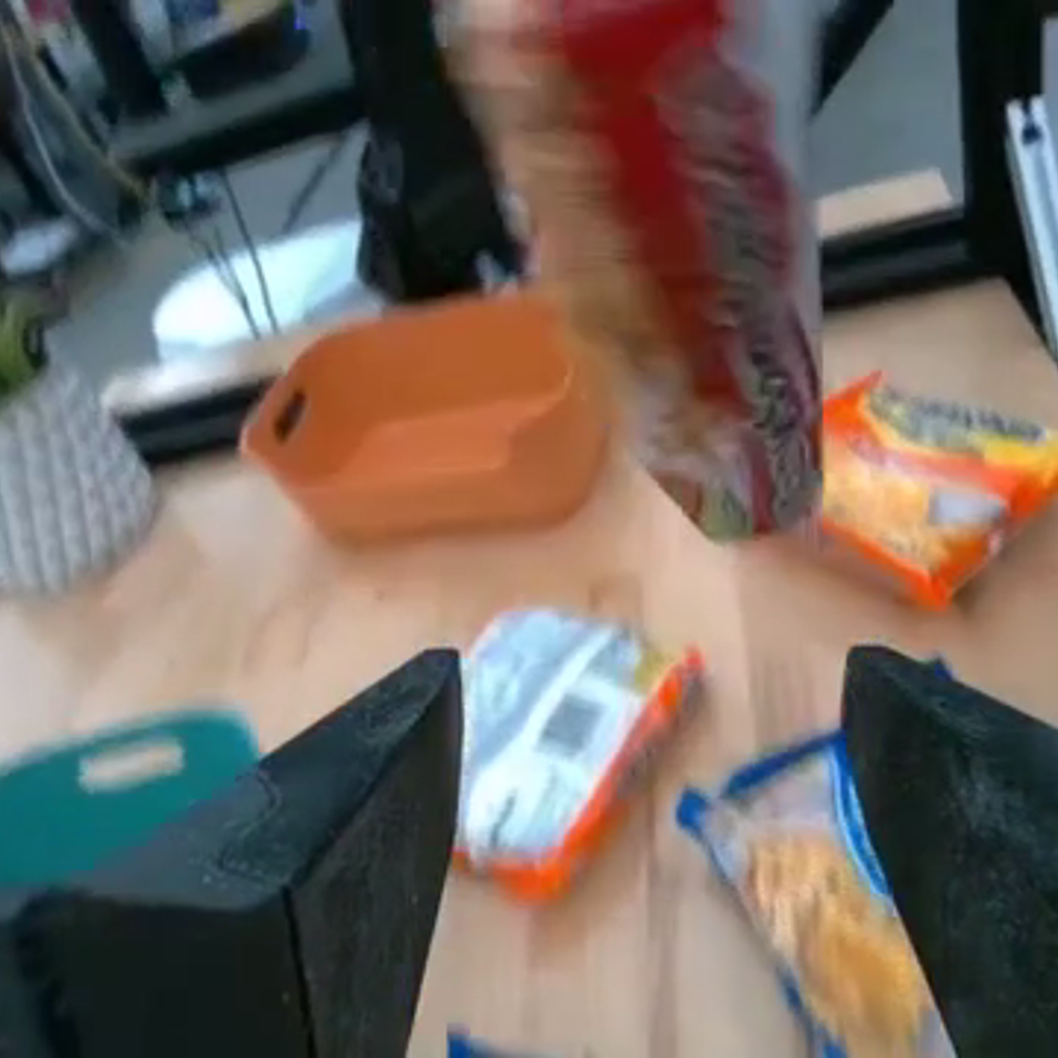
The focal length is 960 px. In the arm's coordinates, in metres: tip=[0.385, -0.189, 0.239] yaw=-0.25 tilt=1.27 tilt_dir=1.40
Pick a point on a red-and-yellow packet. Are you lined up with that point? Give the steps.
Red-and-yellow packet: pixel (947, 468)
Going straight down, the gripper lands: below the picture
Offset right in the picture ≈ 0.116 m
Offset up in the picture ≈ 0.291 m
Picture right, in the arm's axes = (cos(yaw), sin(yaw)) = (cos(-0.25), sin(-0.25)) = (0.969, -0.247)
Picture up, in the arm's axes = (-sin(yaw), cos(yaw)) = (0.247, 0.969)
Move = offset right × picture right + offset up × picture up = 0.116 × (0.969, -0.247) + 0.291 × (0.247, 0.969) = (0.184, 0.253) m
Goal = tip + move = (0.385, -0.189) + (0.184, 0.253) = (0.569, 0.064) m
Distance to move = √(0.184² + 0.253²) = 0.313 m
Lined up (within 0.02 m)? 0.313 ≥ 0.02, so no
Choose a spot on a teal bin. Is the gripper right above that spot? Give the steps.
Teal bin: pixel (72, 806)
Going straight down, the gripper lands: below the picture
Offset right in the picture ≈ -0.287 m
Offset up in the picture ≈ 0.177 m
Picture right, in the arm's axes = (cos(yaw), sin(yaw)) = (cos(-0.25), sin(-0.25)) = (0.969, -0.247)
Picture up, in the arm's axes = (-sin(yaw), cos(yaw)) = (0.247, 0.969)
Move = offset right × picture right + offset up × picture up = -0.287 × (0.969, -0.247) + 0.177 × (0.247, 0.969) = (-0.234, 0.242) m
Goal = tip + move = (0.385, -0.189) + (-0.234, 0.242) = (0.151, 0.053) m
Distance to move = √((-0.234)² + 0.242²) = 0.337 m
Lined up (within 0.02 m)? 0.337 ≥ 0.02, so no
